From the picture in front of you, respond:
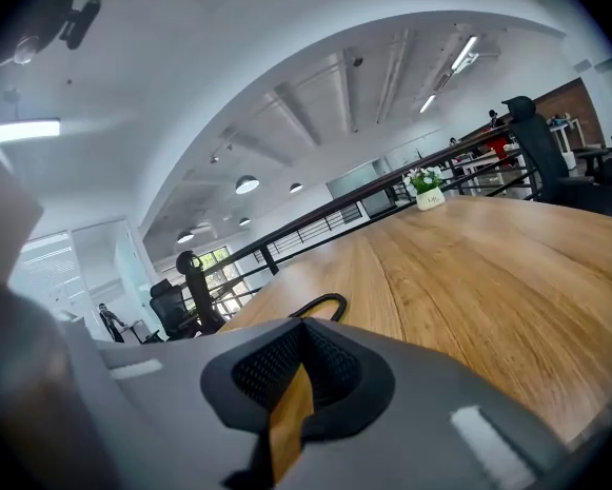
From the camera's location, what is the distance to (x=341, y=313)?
28.5 centimetres

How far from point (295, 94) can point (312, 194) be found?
3.60m

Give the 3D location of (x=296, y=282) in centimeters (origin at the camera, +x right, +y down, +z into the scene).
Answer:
(-3.4, 13.8, 57.0)

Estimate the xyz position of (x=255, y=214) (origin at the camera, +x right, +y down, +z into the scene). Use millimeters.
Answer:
(-2130, -1283, 6450)

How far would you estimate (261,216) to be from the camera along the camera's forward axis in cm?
658.0

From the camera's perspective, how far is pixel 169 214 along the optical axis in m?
3.89

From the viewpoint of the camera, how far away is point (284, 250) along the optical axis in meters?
6.53

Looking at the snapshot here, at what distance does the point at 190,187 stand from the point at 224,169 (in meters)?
1.06

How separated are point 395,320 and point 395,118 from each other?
655.5 centimetres

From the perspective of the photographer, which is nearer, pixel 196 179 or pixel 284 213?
pixel 196 179

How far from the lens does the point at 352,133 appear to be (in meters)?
4.70

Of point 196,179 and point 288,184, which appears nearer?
point 196,179

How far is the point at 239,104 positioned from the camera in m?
1.03

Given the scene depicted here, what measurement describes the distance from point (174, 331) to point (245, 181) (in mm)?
2679

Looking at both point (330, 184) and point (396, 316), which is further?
point (330, 184)

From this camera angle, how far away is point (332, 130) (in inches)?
175.36

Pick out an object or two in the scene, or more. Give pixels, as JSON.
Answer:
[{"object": "cord", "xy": [342, 304]}]

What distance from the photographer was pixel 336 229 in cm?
591.6
